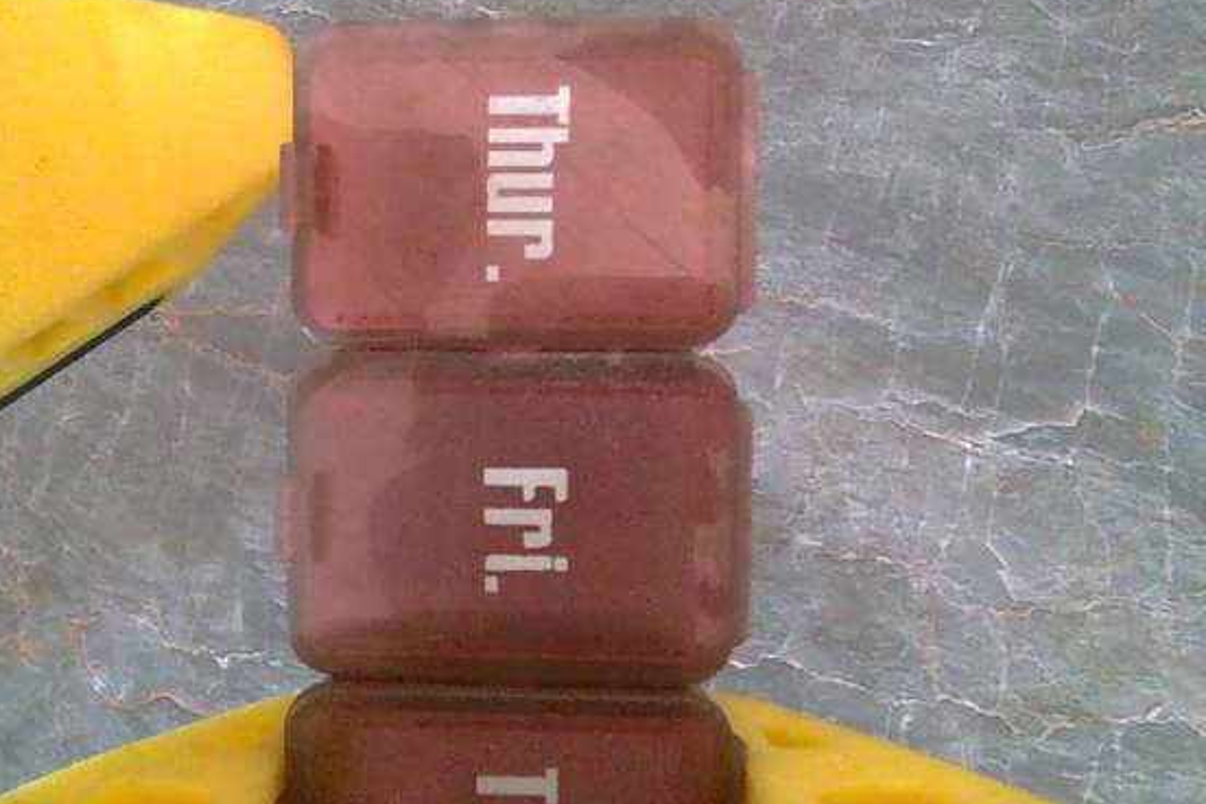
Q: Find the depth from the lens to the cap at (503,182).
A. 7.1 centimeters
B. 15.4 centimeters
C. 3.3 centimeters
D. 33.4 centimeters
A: A
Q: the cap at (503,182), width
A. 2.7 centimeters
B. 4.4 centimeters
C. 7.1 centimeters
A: A
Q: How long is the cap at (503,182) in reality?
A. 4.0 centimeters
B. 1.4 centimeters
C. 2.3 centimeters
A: A
